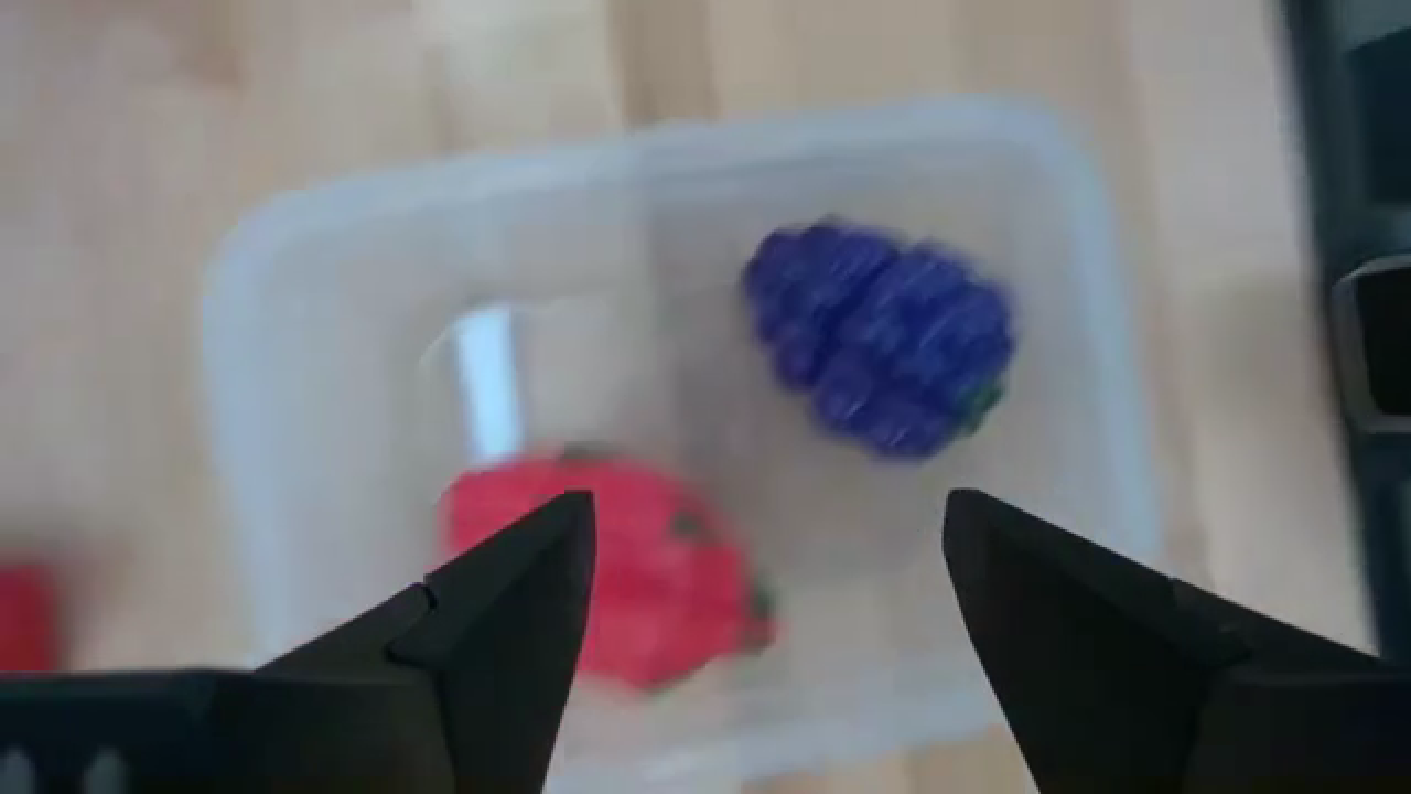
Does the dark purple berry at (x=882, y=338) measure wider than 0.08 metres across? nope
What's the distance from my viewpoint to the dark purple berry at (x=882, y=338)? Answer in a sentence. Looking through the camera, the dark purple berry at (x=882, y=338) is about 144 millimetres away.
